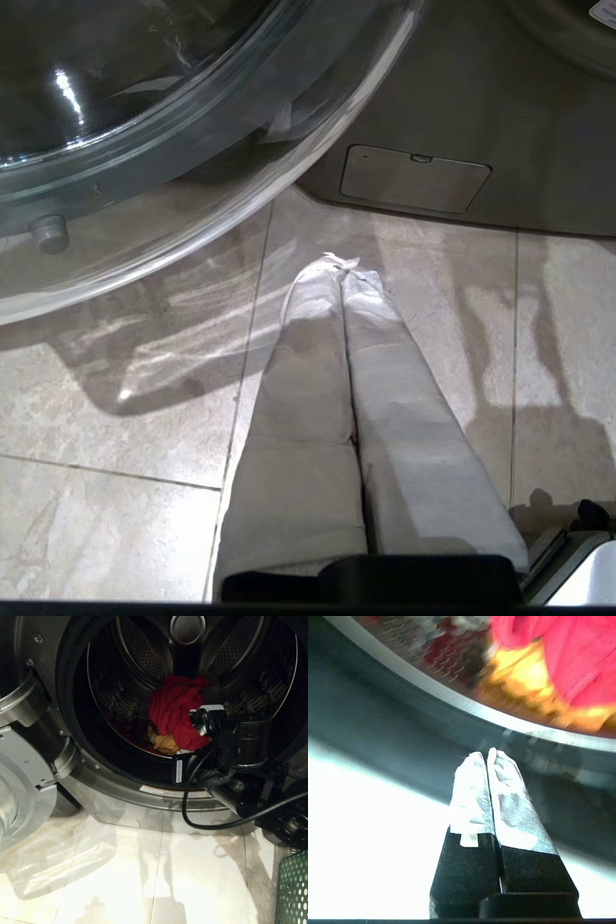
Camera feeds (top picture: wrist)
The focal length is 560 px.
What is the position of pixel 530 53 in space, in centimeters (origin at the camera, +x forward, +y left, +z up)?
(47.5, -18.6, 21.5)

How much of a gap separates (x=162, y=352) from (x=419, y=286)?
34.1 centimetres

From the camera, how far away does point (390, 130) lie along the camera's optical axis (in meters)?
0.596

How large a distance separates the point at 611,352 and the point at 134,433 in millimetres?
604

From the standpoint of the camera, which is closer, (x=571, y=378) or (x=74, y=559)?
(x=74, y=559)

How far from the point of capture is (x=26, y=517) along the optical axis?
0.613m

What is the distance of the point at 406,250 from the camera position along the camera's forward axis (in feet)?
2.466

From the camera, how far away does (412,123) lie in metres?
0.579

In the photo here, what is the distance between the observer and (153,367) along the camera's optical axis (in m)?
0.678

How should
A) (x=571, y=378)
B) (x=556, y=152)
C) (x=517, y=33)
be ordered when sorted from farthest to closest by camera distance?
(x=571, y=378) → (x=556, y=152) → (x=517, y=33)

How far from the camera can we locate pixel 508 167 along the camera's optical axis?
62.6 cm

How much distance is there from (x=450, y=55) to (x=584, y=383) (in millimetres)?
440

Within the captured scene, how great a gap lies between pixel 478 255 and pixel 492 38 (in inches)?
13.18

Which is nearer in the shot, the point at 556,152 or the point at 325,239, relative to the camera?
the point at 556,152

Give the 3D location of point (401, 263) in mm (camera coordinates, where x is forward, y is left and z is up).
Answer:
(745, -123, 59)

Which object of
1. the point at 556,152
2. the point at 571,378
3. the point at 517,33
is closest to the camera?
the point at 517,33

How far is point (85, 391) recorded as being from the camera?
664mm

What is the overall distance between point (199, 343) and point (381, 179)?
30.0 centimetres

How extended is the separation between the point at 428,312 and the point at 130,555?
1.506ft

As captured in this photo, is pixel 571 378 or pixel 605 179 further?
pixel 571 378

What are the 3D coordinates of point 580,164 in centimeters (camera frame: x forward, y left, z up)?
(60.8, -29.1, 15.4)

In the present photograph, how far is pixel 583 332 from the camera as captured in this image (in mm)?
727

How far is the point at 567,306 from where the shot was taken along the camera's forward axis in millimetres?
737
